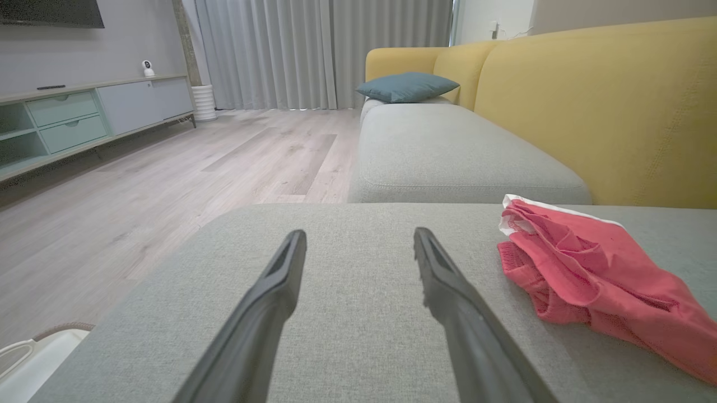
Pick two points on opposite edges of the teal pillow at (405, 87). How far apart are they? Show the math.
Real size: about 62.6 cm
Edges: (358, 87), (456, 87)
Size in the image = 456 - 358 = 98 px
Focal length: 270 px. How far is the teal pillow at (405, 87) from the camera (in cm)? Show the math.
Depth = focal length * real size / size in the image = 270 * 62.6 / 98 = 172.5 cm
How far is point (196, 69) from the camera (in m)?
2.895
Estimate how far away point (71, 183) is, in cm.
151.9
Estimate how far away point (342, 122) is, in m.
2.855
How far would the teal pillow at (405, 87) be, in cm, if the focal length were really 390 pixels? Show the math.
Depth = focal length * real size / size in the image = 390 * 62.6 / 98 = 249.1 cm
